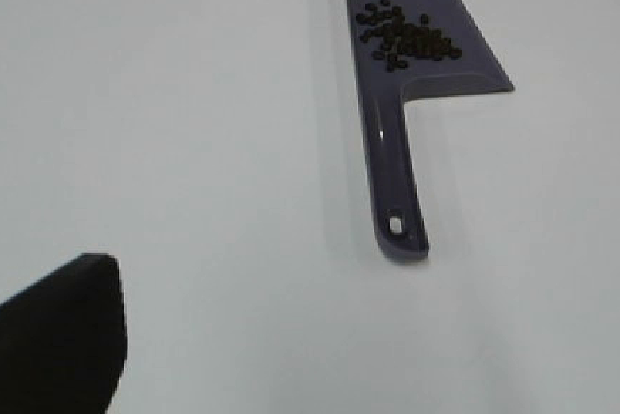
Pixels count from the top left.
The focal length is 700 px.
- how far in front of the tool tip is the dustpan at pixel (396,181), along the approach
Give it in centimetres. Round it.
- ~30 cm
